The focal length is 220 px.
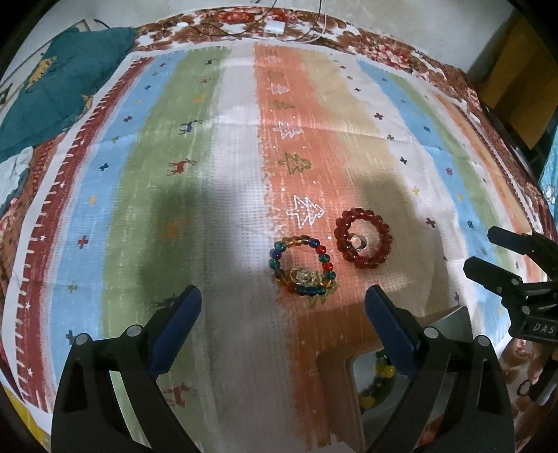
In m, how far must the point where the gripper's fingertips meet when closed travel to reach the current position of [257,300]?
0.064

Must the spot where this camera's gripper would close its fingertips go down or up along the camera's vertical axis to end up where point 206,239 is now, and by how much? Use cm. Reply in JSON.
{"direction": "up", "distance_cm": 2.6}

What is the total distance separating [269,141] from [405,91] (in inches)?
20.22

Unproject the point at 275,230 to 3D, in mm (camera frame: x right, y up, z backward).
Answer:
(-7, 0, -217)

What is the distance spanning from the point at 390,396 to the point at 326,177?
0.880ft

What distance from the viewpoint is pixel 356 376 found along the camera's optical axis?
6.40 inches

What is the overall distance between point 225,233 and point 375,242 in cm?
16.5

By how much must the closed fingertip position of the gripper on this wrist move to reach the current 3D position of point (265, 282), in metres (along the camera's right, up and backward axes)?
(-0.015, -0.013, -0.062)

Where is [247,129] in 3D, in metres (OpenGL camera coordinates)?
(-0.049, 0.141, -0.274)

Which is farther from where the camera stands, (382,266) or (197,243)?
(382,266)

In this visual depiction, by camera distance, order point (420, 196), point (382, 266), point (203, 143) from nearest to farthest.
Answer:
point (382, 266), point (203, 143), point (420, 196)

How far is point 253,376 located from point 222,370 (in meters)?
0.027

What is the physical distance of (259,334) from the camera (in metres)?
0.171

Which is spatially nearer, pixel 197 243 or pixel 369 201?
pixel 197 243

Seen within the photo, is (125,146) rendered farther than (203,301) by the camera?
Yes

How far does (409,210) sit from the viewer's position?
0.856ft

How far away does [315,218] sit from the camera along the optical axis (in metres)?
0.230

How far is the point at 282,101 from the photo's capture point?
0.317m

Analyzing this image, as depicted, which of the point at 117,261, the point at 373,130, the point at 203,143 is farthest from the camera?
the point at 373,130

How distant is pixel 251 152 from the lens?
0.257 meters

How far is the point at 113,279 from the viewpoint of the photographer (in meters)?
0.163

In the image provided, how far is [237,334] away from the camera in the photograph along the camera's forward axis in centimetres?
16.7

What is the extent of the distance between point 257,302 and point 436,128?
0.562 m

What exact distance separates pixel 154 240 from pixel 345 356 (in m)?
0.200

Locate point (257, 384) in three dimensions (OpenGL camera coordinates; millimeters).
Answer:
(-22, -133, -150)

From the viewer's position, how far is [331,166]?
0.878ft

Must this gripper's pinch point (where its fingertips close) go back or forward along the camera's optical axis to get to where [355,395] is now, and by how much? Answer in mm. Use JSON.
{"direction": "back", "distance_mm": 28}
